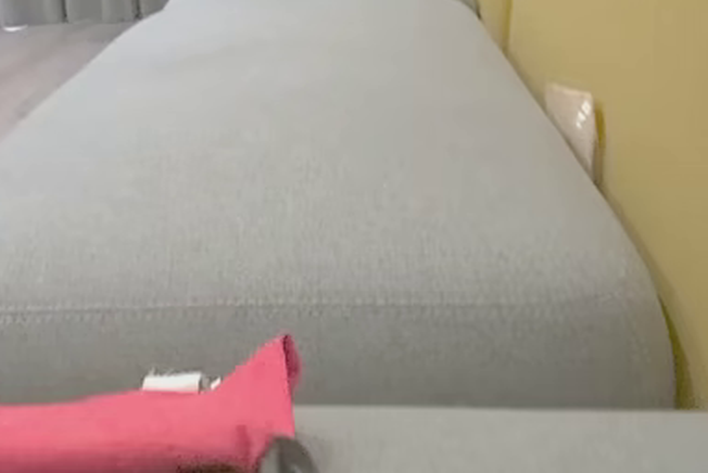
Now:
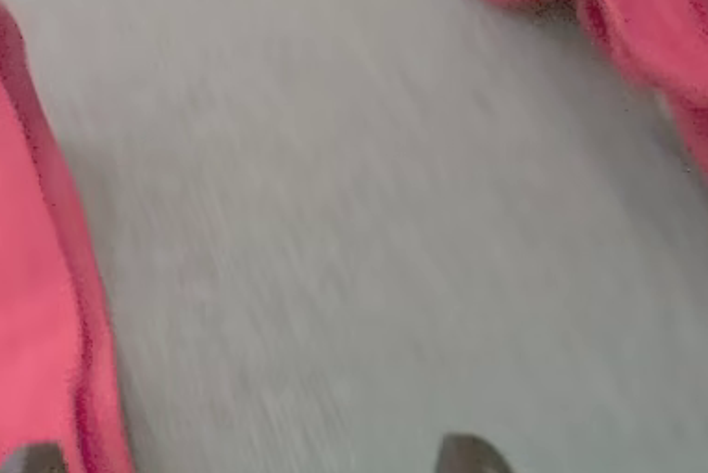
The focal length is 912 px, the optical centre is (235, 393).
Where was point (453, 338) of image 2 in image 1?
out of view
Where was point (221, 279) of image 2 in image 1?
out of view
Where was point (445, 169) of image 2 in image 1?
out of view
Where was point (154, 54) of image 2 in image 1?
out of view
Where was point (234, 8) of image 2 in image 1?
out of view
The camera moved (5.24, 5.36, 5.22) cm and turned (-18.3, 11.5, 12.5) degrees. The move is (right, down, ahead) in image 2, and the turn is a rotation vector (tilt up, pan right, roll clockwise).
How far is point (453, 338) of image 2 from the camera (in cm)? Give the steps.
Same point in image 1: out of view, so can't triangulate
Depth by eye ≈ 15.7 cm
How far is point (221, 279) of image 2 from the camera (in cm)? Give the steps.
Same point in image 1: out of view, so can't triangulate
Depth by eye ≈ 16.9 cm
